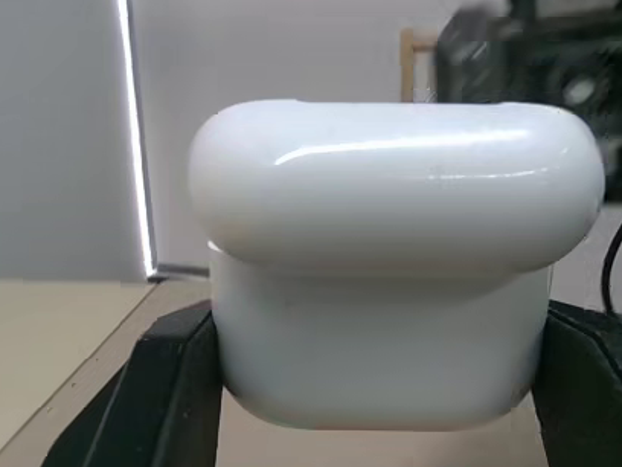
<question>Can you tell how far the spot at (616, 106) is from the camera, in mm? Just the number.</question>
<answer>152</answer>
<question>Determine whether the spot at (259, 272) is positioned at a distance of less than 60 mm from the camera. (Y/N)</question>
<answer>N</answer>
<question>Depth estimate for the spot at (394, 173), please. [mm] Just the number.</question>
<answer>71</answer>
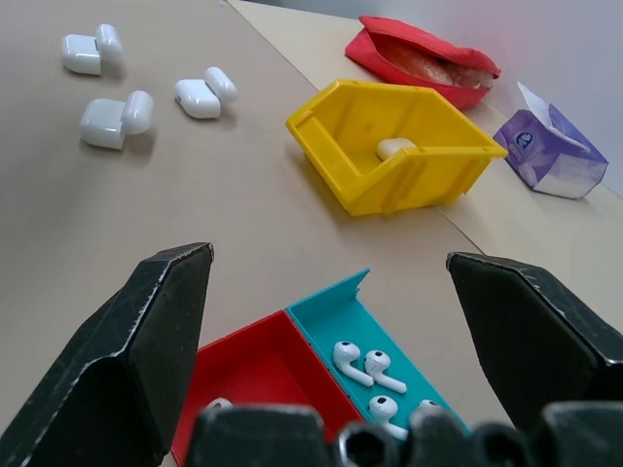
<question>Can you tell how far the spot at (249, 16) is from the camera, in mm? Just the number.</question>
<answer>640</answer>
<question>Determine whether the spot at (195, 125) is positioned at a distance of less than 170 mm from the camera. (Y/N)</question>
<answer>N</answer>
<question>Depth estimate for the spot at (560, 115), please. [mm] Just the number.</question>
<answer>559</answer>
